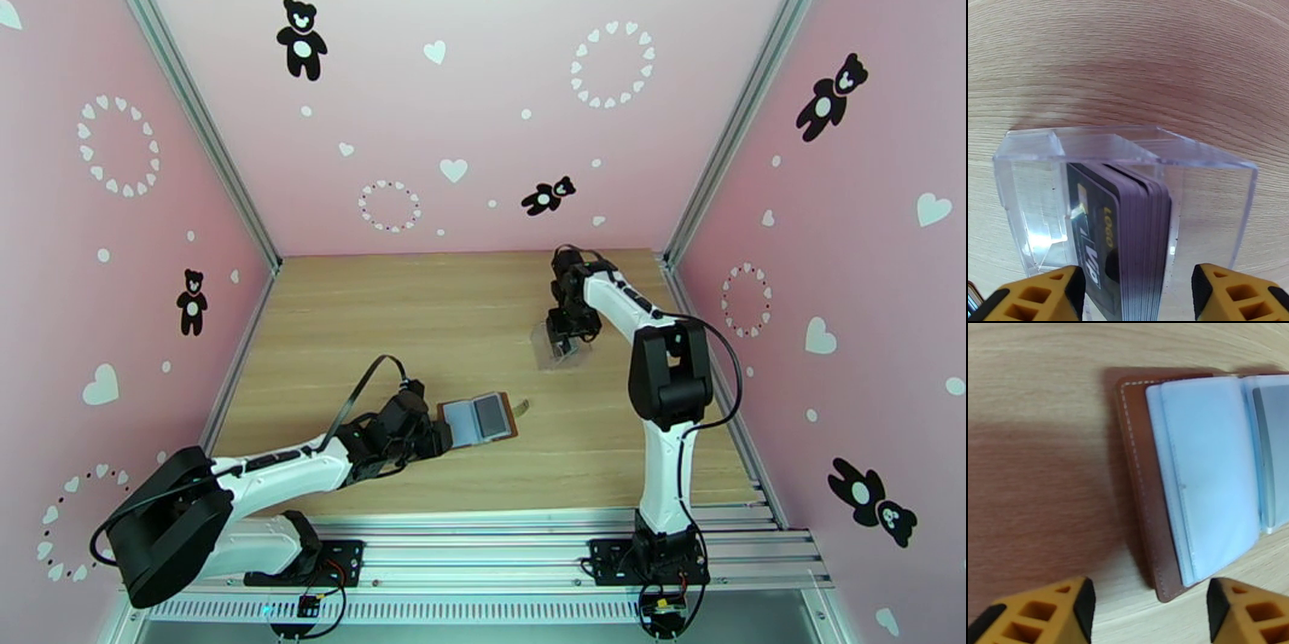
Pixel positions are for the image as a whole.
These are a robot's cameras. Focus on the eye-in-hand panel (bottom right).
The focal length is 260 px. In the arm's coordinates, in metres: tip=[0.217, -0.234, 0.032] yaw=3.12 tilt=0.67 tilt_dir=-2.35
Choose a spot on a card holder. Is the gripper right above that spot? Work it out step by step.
Card holder: at (1134, 472)
Where the gripper would land: (1123, 565)
Error right in the picture: about 0.001 m
Error up in the picture: about 0.043 m
Picture right, in the arm's axes = (cos(yaw), sin(yaw)) = (cos(3.12), sin(3.12)) = (-1.000, 0.022)
Picture up, in the arm's axes = (-sin(yaw), cos(yaw)) = (-0.022, -1.000)
Move = error right * picture right + error up * picture up = 0.001 * (-1.000, 0.022) + 0.043 * (-0.022, -1.000) = (-0.002, -0.043) m
Target = tip + move = (0.217, -0.234) + (-0.002, -0.043) = (0.215, -0.277) m
Length of the move = sqrt((-0.002)^2 + (-0.043)^2) = 0.043 m
Lined up (within 0.02 m)? 0.043 >= 0.02, so no
